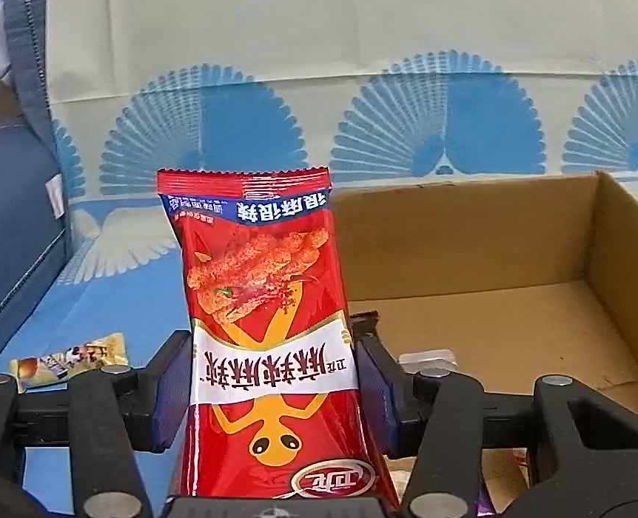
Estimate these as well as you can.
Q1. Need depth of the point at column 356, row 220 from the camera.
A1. approx. 441 millimetres

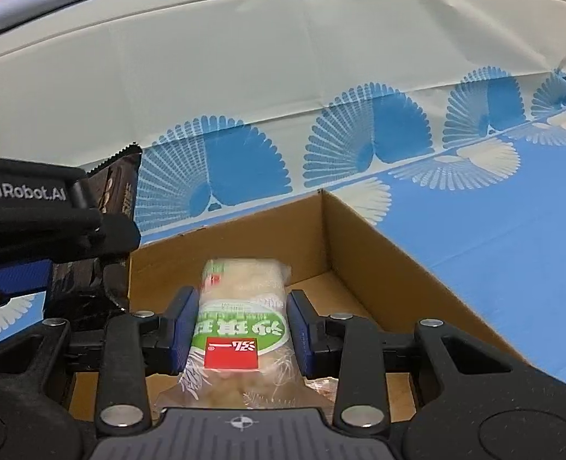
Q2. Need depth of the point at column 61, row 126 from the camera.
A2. approx. 565 millimetres

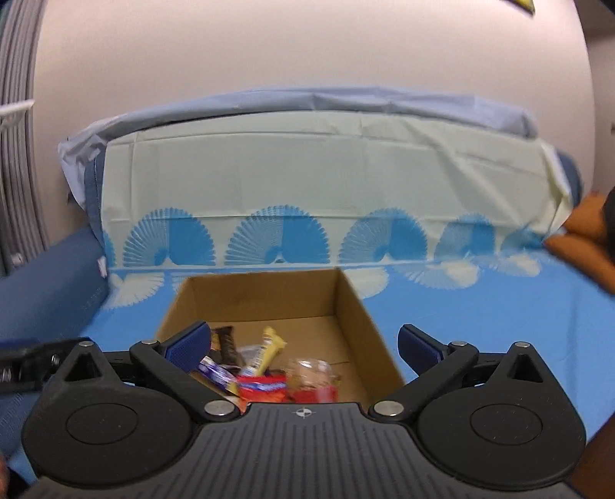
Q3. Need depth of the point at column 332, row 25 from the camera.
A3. approx. 720 millimetres

